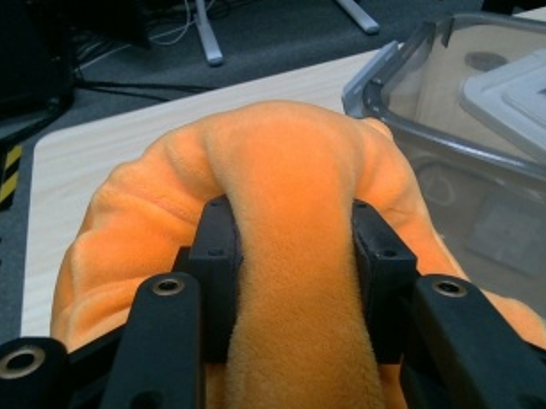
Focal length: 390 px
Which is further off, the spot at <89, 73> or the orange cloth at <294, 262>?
The spot at <89, 73>.
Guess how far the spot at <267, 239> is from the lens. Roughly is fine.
90 mm.
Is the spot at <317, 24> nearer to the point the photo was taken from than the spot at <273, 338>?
no
